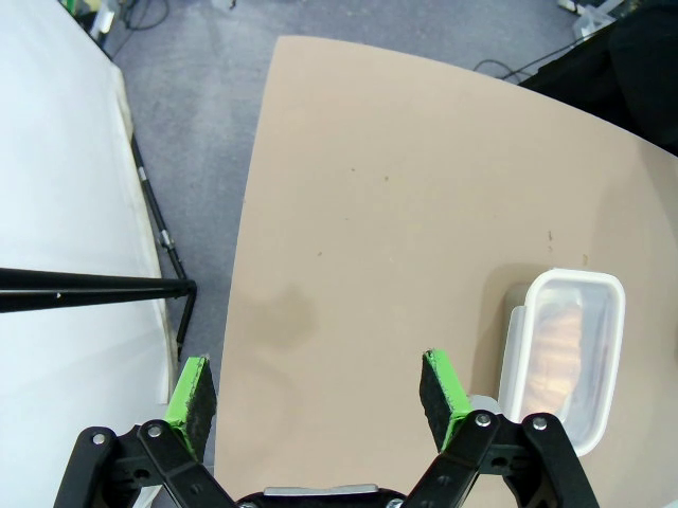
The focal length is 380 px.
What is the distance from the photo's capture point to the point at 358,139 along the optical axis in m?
0.36

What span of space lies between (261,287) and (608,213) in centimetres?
40.3

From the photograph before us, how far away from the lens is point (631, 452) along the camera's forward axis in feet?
1.19

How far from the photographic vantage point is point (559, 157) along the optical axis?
371mm

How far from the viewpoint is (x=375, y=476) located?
346mm

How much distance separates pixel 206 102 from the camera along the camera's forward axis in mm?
1250

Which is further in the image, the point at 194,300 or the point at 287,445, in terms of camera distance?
the point at 194,300

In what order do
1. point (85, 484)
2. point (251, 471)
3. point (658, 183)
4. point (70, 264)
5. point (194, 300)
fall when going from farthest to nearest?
point (194, 300) → point (70, 264) → point (658, 183) → point (251, 471) → point (85, 484)

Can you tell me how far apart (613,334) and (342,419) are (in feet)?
0.94

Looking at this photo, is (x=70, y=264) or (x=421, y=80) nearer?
(x=421, y=80)

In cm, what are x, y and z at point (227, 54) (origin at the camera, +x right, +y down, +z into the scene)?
(-39.0, -78.2, 126.5)

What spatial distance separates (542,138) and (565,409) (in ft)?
0.98

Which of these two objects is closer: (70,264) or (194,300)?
(70,264)

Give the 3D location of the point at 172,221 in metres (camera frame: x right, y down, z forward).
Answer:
(-0.538, -0.138, 1.223)

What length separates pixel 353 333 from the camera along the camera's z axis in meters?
0.35

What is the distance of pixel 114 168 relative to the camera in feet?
3.55

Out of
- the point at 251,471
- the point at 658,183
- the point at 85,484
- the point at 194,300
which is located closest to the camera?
the point at 85,484

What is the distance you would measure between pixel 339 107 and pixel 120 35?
1.48 m

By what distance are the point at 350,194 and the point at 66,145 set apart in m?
0.87

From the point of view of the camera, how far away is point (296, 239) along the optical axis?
0.35 m

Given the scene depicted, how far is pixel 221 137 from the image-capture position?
124.6 cm

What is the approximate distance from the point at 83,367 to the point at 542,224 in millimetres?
874

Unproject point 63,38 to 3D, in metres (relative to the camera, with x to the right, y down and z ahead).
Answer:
(-0.825, -0.690, 0.829)
